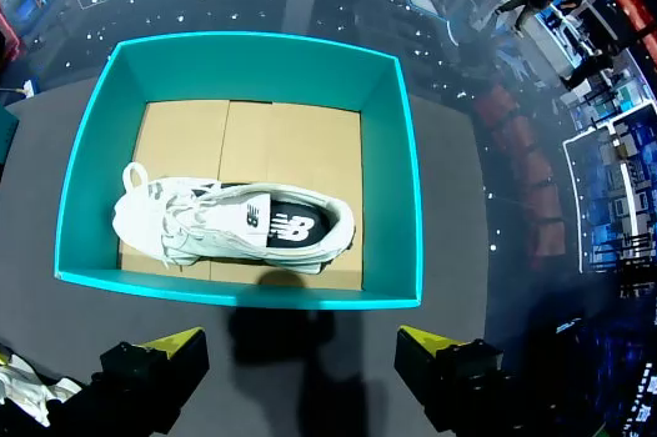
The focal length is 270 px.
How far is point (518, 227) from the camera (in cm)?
44.9
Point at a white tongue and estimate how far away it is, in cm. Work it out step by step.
Position in the image: (244, 217)
Edges: (206, 220), (269, 220)
Size in the image = 269 − 206 = 63 px
Actual size ≈ 6.2 cm
Depth = focal length × actual size / size in the image = 270 × 6.2 / 63 = 26.6 cm
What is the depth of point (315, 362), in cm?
34.6
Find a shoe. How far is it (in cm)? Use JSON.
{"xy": [180, 221], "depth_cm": 24.7}
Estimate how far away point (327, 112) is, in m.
0.384
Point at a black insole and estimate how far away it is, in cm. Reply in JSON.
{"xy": [300, 225], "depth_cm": 30.6}
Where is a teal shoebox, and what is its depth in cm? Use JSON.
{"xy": [214, 65], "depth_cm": 28.4}
